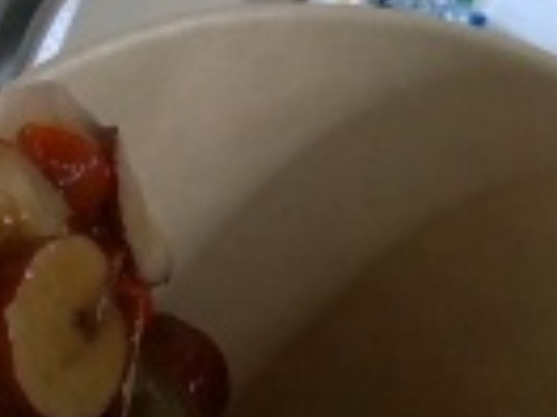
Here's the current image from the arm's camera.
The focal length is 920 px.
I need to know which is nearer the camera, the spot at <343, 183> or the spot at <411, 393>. spot at <343, 183>
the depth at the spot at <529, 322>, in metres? 0.113
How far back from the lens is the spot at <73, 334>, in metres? 0.086
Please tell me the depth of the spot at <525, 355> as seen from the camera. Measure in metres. 0.116
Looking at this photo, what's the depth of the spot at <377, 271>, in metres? 0.129
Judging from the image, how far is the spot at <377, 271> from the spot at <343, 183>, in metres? 0.018
